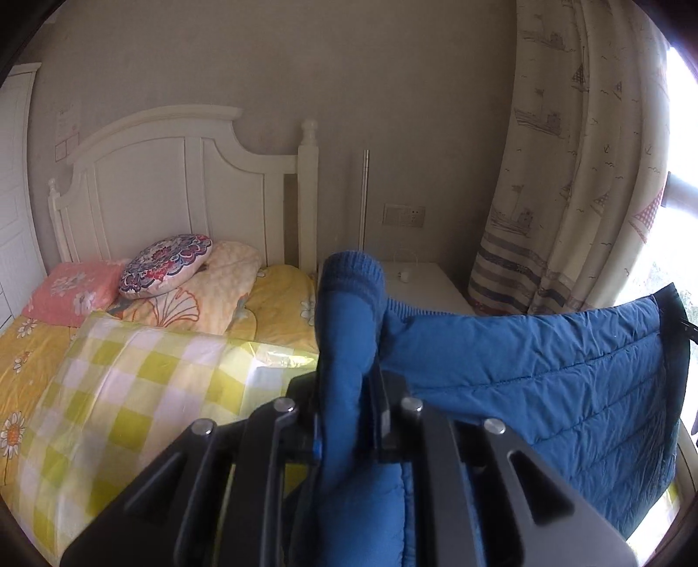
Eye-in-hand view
checking depth order, pixel x=138, y=235 or pixel x=345, y=62 nearer the camera?
I'd say pixel x=345, y=62.

Please identify which of pixel x=451, y=196 and pixel x=256, y=305 is nearest the camera.
Going with pixel x=256, y=305.

If you stretched a string from pixel x=272, y=396 straight to pixel x=156, y=162, how long would it be?
My estimate is 1026 millimetres.

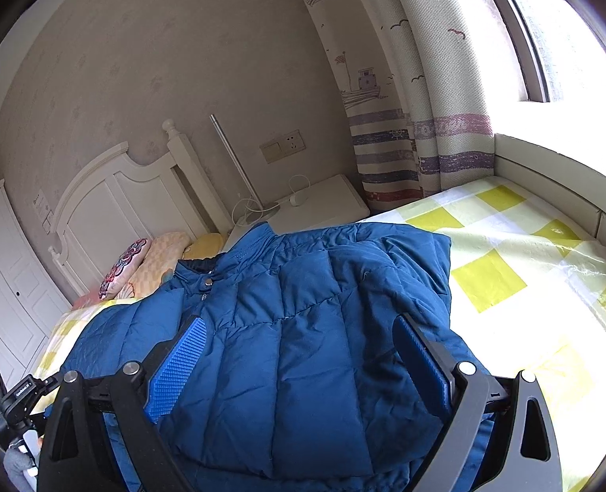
checking depth order, pixel x=304, y=284 or pixel x=464, y=128 nearer the camera?
I'd say pixel x=304, y=284.

Please identify which of pixel x=337, y=232 and pixel x=127, y=261 is nearest the camera.
Going with pixel x=337, y=232.

If you stretched a string from pixel x=117, y=179 straight to pixel x=304, y=284, how long would it be?
My estimate is 1240 millimetres.

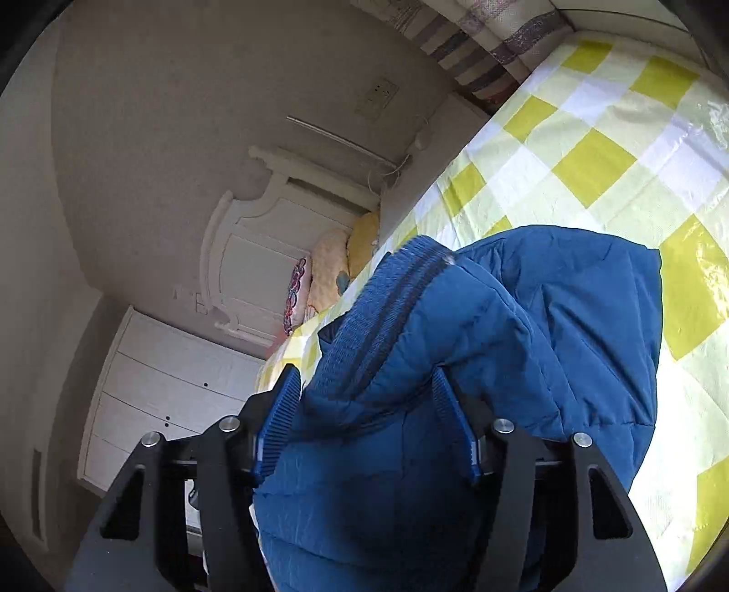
checking depth order, pixel x=169, y=186 or pixel x=228, y=81 nearer the camera?
I'd say pixel x=228, y=81.

Please identify which of pixel x=140, y=418 and pixel x=345, y=65 is nearest the camera.
Going with pixel x=345, y=65.

If you stretched a string from pixel x=252, y=332 straight to pixel x=140, y=418, how long would it be?
My estimate is 1310 millimetres.

